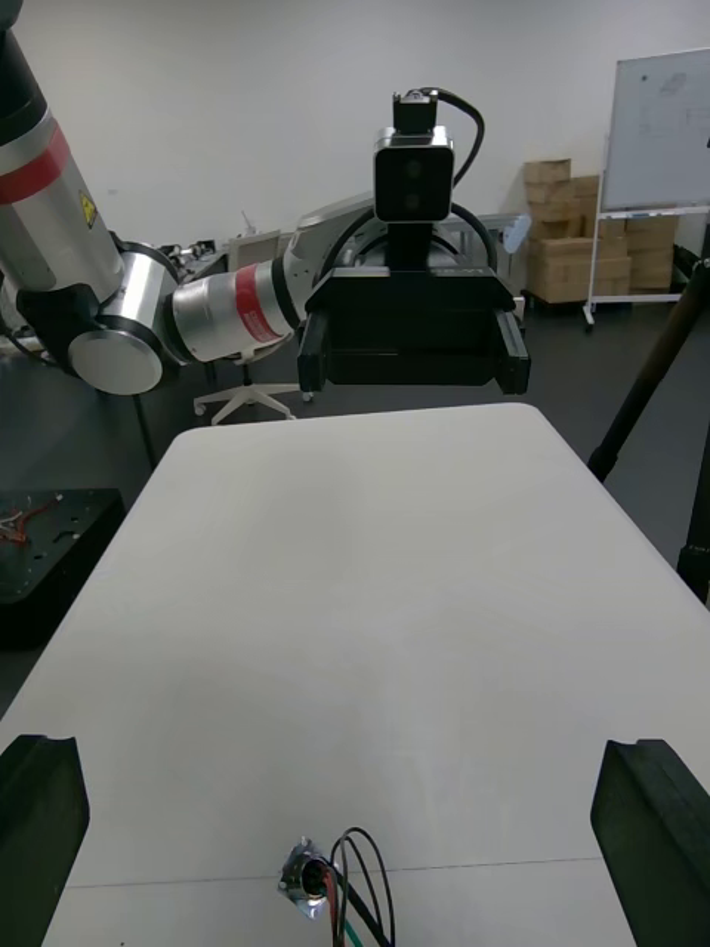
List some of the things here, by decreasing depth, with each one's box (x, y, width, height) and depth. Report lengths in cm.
- cardboard box: [528, 215, 53, 26], 496.7 cm
- cardboard box: [528, 200, 52, 23], 482.7 cm
- cardboard box: [525, 182, 50, 22], 479.8 cm
- cardboard box: [630, 283, 40, 13], 478.3 cm
- cardboard box: [524, 158, 47, 27], 478.2 cm
- cardboard box: [571, 175, 28, 28], 470.9 cm
- cardboard box: [630, 247, 43, 44], 470.1 cm
- cardboard box: [528, 237, 65, 23], 467.9 cm
- cardboard box: [598, 235, 31, 25], 464.8 cm
- cardboard box: [627, 218, 50, 37], 459.2 cm
- whiteboard: [602, 49, 108, 161], 410.5 cm
- white swivel chair: [194, 231, 106, 194], 312.3 cm
- silver connector with wires: [278, 827, 117, 120], 36.8 cm

